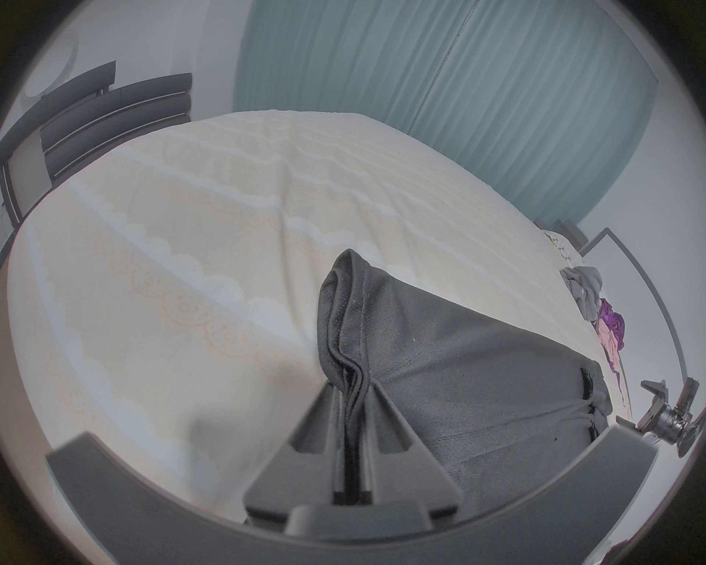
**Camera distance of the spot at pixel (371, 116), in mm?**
1113

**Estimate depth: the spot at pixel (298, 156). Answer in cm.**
21.7

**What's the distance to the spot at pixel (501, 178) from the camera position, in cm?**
112.1

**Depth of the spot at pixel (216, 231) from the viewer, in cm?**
10.8

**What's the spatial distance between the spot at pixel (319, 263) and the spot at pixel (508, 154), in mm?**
1719

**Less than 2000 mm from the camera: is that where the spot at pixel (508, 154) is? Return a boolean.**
true

